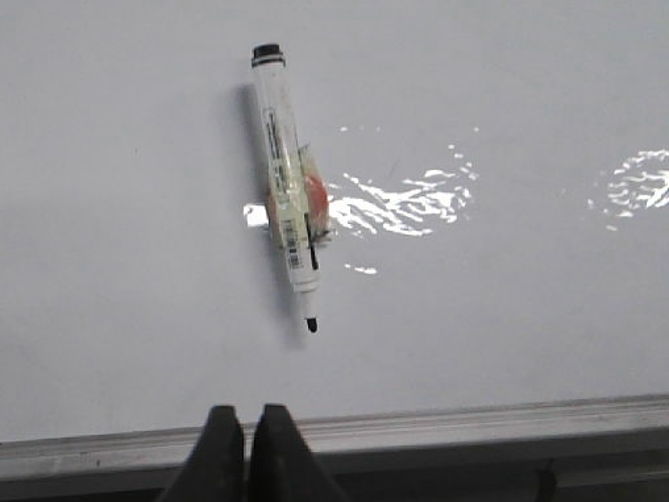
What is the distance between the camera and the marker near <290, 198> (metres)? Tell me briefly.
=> The marker near <290, 198> is at a depth of 0.298 metres.
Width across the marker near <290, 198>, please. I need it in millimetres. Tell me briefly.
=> From the image, the width of the marker near <290, 198> is estimated at 16 millimetres.
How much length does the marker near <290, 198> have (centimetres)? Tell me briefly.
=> Taking its longest dimension, the marker near <290, 198> measures about 13.4 centimetres.
